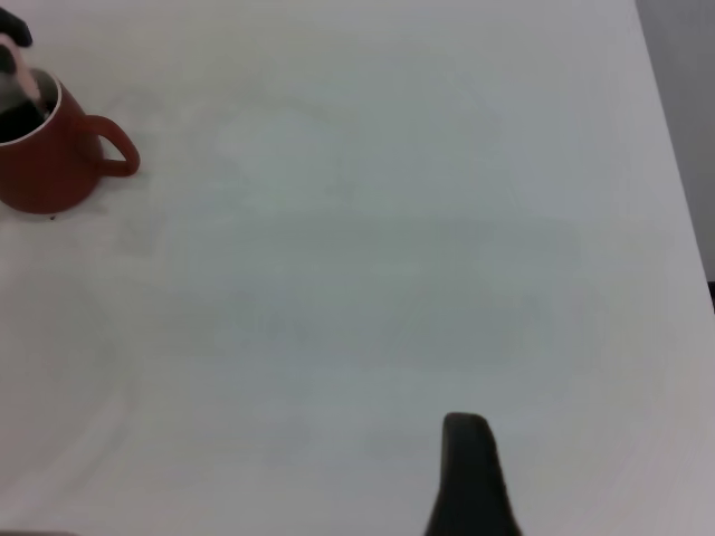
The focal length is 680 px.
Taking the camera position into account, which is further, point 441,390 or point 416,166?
point 416,166

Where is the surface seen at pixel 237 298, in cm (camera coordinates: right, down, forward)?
(-8.8, 1.9, 52.6)

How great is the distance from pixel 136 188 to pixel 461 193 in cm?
27.5

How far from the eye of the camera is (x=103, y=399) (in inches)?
19.09

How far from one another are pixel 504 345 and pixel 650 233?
165 mm

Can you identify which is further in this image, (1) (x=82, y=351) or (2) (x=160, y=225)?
(2) (x=160, y=225)

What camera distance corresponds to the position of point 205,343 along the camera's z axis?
0.507 m

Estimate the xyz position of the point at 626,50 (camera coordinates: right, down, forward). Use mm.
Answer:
(267, -217, 668)

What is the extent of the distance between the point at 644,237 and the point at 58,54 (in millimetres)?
555

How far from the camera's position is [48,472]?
0.459 meters

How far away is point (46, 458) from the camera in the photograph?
1.522 ft

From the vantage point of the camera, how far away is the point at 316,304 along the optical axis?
0.525 meters

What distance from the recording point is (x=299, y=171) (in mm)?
588

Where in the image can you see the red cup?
(45,168)

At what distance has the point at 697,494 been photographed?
0.458 metres

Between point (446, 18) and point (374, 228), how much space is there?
0.865 ft

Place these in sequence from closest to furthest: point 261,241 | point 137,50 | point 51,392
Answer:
1. point 51,392
2. point 261,241
3. point 137,50

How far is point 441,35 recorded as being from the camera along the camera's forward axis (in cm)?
67.5
